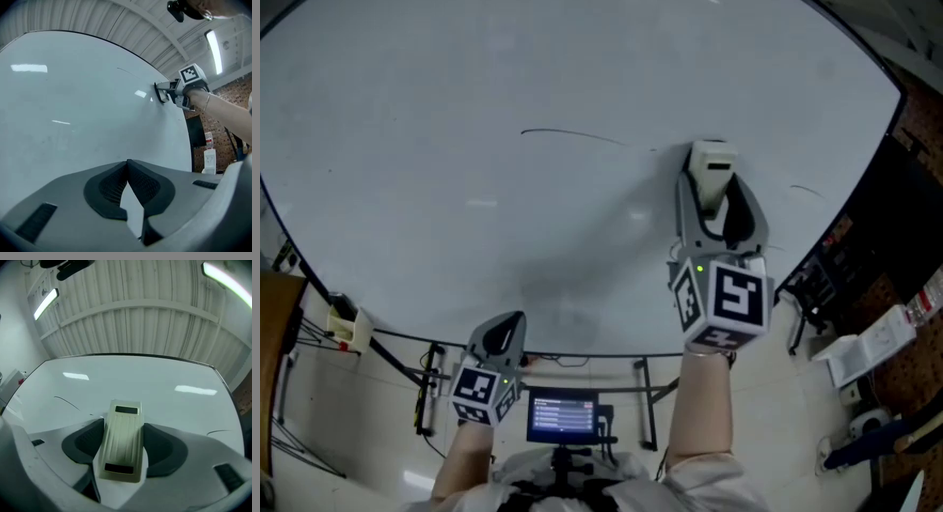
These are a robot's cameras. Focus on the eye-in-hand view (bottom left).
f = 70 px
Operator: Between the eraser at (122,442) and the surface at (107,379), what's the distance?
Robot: about 153 millimetres
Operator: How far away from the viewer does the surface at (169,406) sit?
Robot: about 130 millimetres
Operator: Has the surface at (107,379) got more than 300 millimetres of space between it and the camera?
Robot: nope
